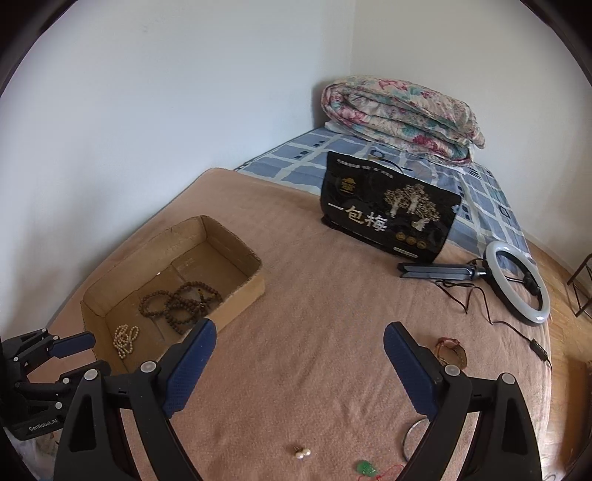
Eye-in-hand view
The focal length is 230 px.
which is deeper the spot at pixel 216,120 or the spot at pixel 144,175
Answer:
spot at pixel 216,120
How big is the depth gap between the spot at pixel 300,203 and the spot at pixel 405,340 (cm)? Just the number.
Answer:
40.0
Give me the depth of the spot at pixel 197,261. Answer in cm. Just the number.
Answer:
35.8
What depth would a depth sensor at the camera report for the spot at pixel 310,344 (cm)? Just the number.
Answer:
28.2
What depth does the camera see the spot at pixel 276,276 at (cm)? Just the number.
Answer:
35.7
